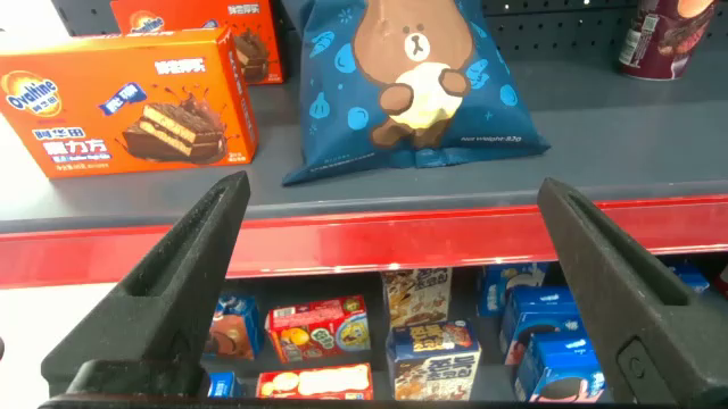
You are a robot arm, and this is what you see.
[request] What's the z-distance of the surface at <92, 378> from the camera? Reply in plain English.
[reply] It's about 6.1 centimeters away.
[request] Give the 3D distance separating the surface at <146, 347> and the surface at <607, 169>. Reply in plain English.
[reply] ~29.1 centimeters
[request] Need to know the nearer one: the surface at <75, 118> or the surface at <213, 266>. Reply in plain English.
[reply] The surface at <213, 266>, it seems.
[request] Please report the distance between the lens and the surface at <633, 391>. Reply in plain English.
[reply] The depth is 8.0 centimeters.
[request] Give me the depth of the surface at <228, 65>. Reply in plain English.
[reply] It's roughly 24.0 centimeters from the lens.
